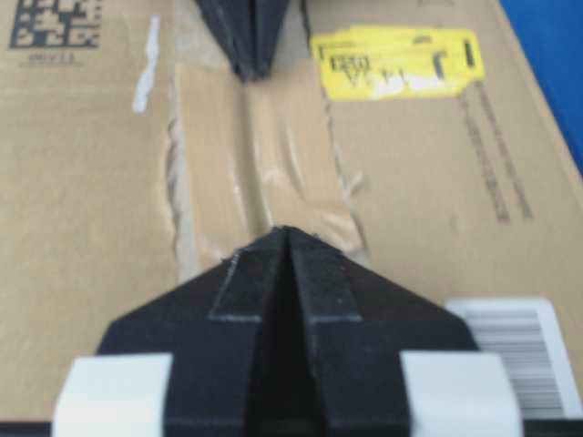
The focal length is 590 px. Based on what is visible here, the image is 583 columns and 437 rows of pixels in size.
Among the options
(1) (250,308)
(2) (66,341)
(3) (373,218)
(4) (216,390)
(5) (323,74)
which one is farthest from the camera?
(5) (323,74)

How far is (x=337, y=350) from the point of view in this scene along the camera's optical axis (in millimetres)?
91

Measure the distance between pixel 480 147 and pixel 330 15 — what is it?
0.071 m

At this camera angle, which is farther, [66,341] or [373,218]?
[373,218]

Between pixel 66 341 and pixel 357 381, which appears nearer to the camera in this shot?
pixel 357 381

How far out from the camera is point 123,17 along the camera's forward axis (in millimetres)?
203

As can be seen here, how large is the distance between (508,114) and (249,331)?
145 millimetres

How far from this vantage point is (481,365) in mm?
83

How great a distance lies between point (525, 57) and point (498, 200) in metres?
0.065

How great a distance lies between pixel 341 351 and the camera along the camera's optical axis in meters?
0.091

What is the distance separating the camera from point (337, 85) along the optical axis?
19.7 centimetres

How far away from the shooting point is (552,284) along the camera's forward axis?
17.3 centimetres

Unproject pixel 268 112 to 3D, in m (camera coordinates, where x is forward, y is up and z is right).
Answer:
(0.185, 0.036, -0.006)

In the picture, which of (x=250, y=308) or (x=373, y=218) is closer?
(x=250, y=308)

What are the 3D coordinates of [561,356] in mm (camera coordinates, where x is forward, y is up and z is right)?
(163, -36, 76)

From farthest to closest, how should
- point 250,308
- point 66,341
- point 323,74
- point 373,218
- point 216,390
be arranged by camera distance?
point 323,74 → point 373,218 → point 66,341 → point 250,308 → point 216,390

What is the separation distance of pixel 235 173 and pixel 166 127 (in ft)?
0.093

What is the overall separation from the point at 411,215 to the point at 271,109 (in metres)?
0.054

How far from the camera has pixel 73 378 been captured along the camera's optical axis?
0.080m

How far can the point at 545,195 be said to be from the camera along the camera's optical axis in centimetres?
18.8

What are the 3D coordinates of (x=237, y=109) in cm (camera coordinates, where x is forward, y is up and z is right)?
(18.5, 3.7, -1.6)

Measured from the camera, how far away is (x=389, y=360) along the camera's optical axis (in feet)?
0.278

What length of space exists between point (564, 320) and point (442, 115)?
7.6 centimetres
